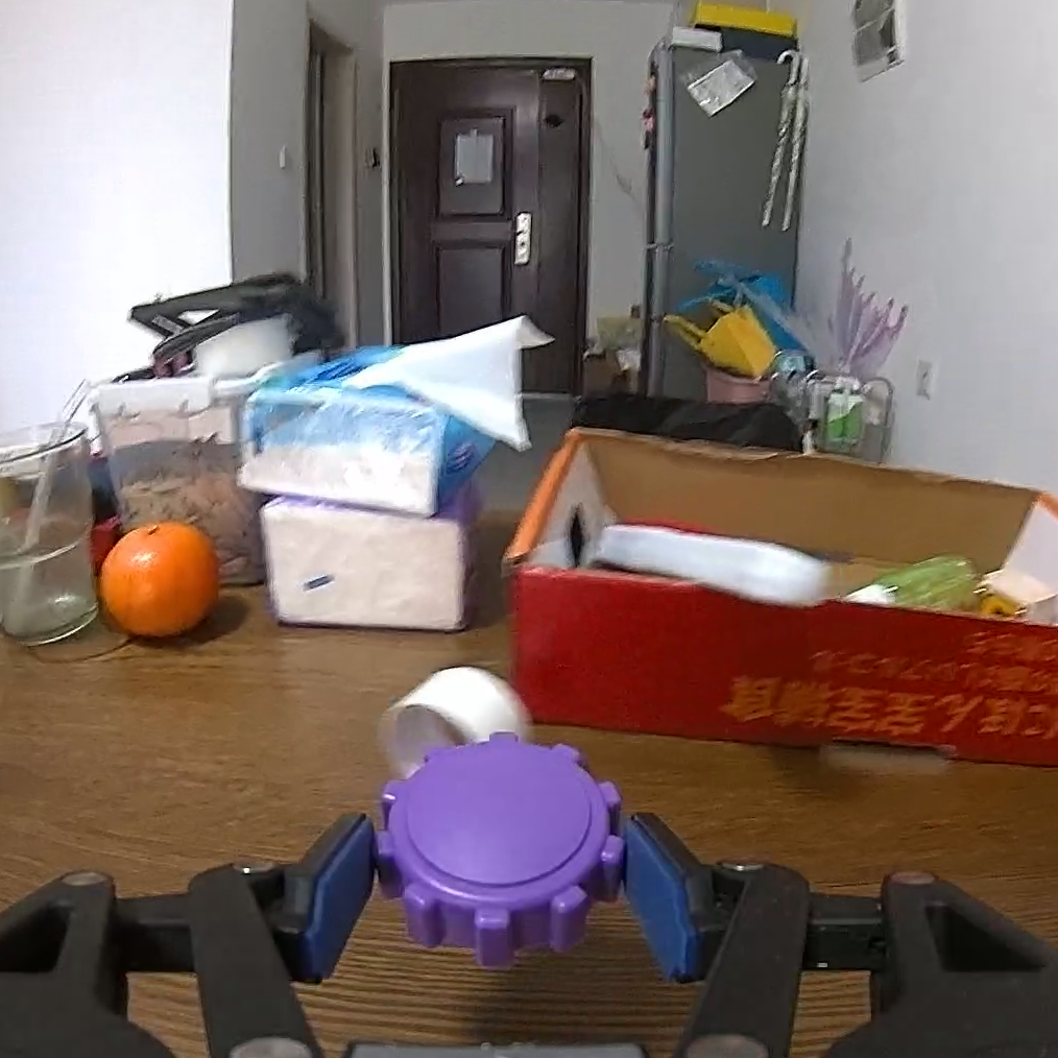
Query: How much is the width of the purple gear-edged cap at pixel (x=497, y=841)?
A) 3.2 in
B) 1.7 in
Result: B)
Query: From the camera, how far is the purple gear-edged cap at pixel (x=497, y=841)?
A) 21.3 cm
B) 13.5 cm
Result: B)
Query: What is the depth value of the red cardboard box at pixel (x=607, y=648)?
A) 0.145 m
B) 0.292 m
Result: B)
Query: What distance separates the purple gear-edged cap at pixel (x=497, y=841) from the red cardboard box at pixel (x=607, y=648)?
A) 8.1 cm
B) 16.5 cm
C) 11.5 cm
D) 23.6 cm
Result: B)
